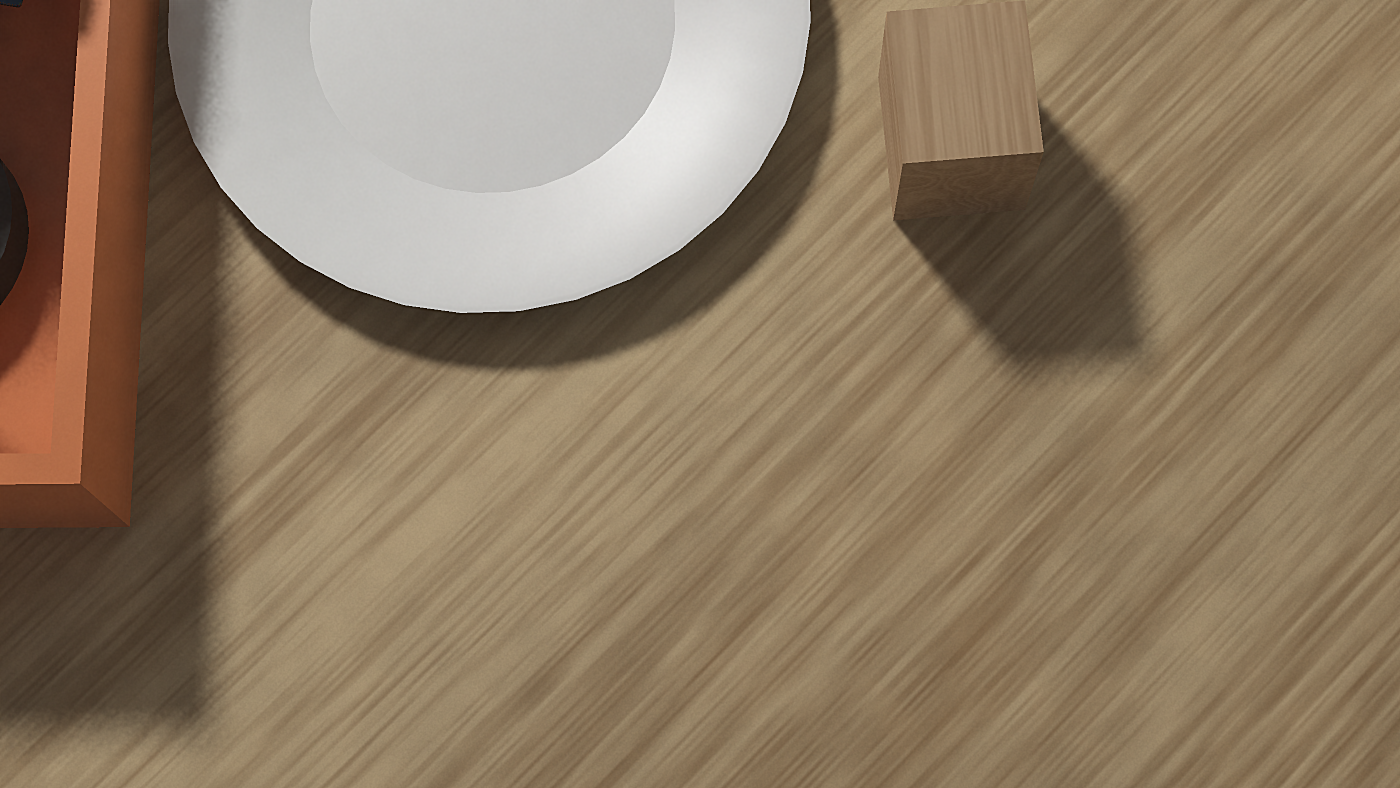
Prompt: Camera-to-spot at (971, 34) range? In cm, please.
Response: 95.6cm

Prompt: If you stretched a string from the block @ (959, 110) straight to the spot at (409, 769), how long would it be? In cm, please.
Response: 32.7cm

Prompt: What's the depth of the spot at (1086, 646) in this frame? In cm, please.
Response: 95.9cm

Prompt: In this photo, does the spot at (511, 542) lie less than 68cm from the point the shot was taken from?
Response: No

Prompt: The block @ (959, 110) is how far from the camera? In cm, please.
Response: 94.8cm

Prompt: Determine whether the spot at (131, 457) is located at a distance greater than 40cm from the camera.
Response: Yes

